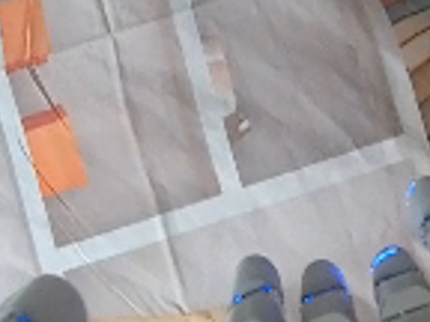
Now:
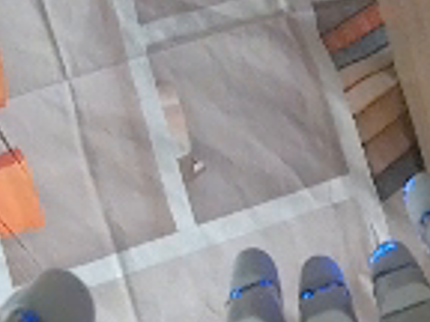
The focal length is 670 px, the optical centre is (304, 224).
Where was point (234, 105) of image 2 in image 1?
[283, 61]
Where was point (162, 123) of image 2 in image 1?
[207, 80]
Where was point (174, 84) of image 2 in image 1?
[220, 39]
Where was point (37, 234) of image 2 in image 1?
[79, 193]
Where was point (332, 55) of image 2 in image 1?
[387, 8]
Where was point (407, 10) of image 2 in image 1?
out of view
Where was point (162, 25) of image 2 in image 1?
out of view
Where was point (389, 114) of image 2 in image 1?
out of view
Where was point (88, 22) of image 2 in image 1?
out of view
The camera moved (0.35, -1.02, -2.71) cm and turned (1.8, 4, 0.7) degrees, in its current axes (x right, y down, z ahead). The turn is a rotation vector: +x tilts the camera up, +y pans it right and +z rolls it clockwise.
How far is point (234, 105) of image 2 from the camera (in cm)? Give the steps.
In image 1: (283, 61)
Lens distortion: small, but non-square pixels can throw off triangulation
Depth ≈ 55.7 cm
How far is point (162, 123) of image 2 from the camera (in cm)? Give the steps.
In image 1: (207, 80)
Lens distortion: small, but non-square pixels can throw off triangulation
Depth ≈ 55.4 cm
